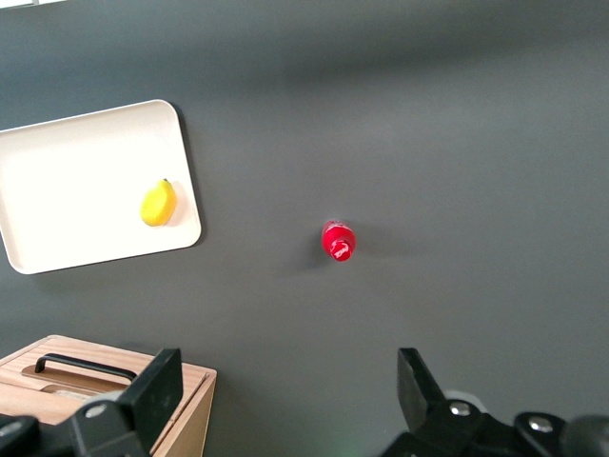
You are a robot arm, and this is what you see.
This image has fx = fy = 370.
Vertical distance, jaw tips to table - 52.3 cm
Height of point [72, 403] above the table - 18.7 cm
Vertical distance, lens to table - 67.1 cm
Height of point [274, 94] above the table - 0.0 cm
